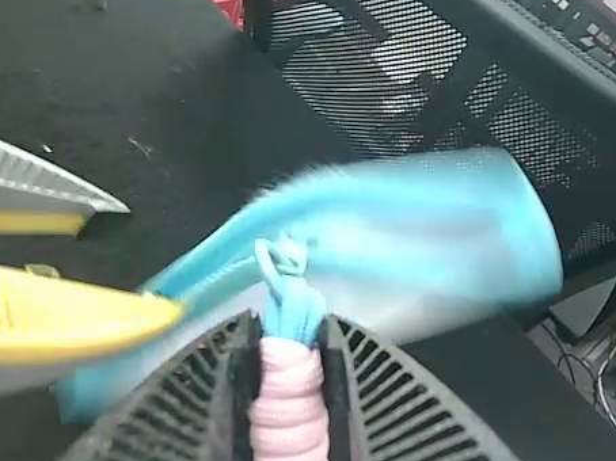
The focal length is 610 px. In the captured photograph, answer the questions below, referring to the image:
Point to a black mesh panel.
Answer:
[447,79]

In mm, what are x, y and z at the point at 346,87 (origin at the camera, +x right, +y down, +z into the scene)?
(35, -130, 556)

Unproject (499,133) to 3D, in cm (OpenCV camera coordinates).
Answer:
(14.8, -7.5, 46.9)

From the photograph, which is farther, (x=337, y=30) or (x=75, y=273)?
(x=337, y=30)

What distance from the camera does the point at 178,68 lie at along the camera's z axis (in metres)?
0.529

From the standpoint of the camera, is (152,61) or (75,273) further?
(152,61)

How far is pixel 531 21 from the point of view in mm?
406

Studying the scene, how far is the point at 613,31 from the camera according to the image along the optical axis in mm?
1108

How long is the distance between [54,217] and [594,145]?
36.6cm

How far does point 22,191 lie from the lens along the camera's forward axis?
0.182m

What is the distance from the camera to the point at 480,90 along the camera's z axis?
1.496 feet

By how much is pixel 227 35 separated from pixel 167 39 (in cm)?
6.7

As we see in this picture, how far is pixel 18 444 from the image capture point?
0.291 metres

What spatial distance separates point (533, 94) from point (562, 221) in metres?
0.119

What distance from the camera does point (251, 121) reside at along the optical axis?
1.723ft

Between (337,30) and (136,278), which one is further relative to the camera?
(337,30)

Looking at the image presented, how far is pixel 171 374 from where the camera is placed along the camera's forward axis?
0.105 meters

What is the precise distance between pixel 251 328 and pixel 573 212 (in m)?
0.417
